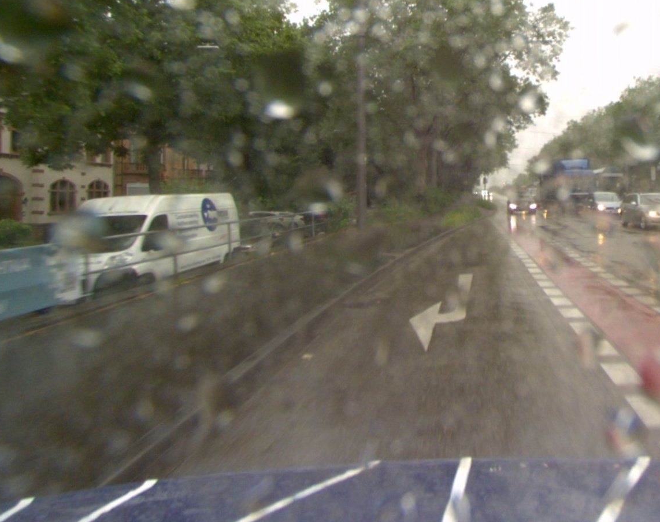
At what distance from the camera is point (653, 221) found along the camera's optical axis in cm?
1692

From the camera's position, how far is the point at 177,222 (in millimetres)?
13645

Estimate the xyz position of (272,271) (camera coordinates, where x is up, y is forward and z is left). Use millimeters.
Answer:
(-164, 11200, 974)

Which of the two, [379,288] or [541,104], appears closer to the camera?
[379,288]

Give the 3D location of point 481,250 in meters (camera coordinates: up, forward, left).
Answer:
(0.25, 14.05, -4.23)

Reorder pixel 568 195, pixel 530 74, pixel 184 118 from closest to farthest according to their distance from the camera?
pixel 184 118, pixel 568 195, pixel 530 74

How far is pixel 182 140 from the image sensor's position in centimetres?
2324

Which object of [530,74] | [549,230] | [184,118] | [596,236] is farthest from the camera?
[530,74]

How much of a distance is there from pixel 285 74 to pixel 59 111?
12771 mm

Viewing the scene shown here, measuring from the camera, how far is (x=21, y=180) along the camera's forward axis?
3721 centimetres

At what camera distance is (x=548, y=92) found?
37081 millimetres

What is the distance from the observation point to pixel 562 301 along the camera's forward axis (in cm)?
772

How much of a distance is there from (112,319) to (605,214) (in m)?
23.7

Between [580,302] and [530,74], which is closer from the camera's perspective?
[580,302]

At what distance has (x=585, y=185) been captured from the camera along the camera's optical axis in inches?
1251

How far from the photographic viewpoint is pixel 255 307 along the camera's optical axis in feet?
26.4

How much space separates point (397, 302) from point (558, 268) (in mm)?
4660

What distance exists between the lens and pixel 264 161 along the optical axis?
3152cm

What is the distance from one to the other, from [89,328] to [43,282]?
2.39ft

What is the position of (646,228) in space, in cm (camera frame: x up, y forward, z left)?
(106, 1749, -1181)

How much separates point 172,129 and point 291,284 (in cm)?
1895

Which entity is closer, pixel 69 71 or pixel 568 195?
pixel 69 71

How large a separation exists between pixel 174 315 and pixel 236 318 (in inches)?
35.1
